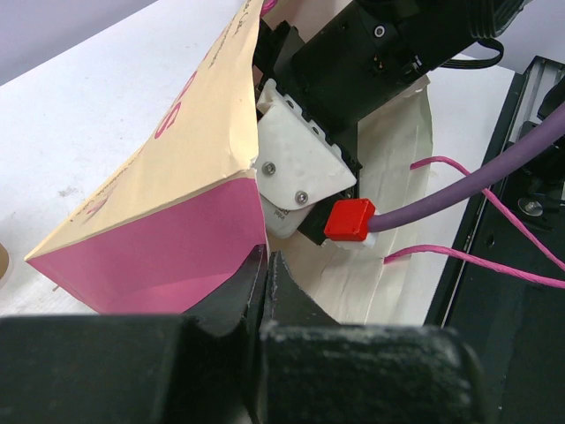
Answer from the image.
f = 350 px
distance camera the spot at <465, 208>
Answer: 44.6 centimeters
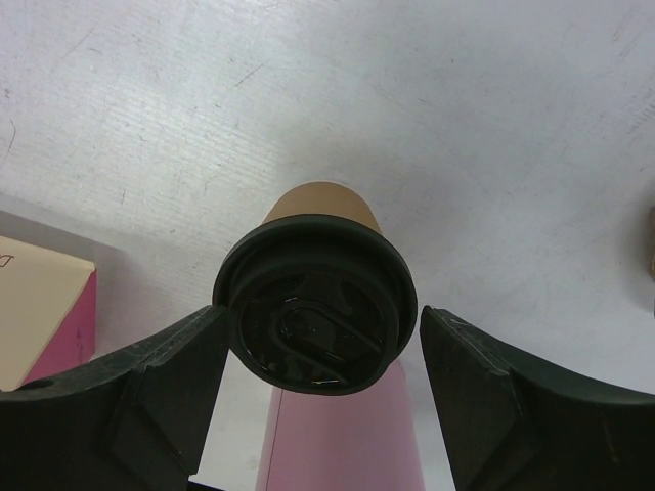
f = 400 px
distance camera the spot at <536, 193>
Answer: 24.1 centimeters
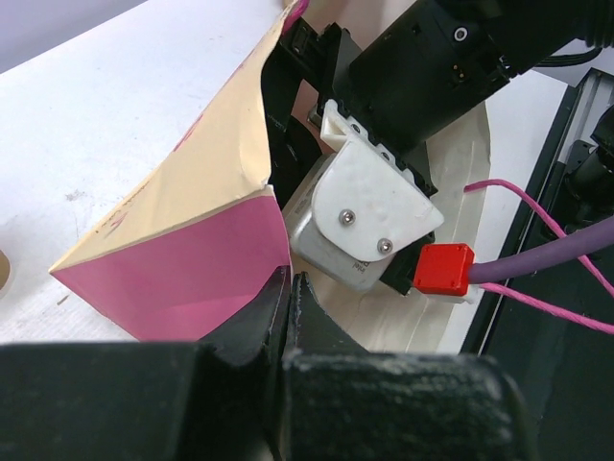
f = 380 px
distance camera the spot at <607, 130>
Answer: 39.7 centimeters
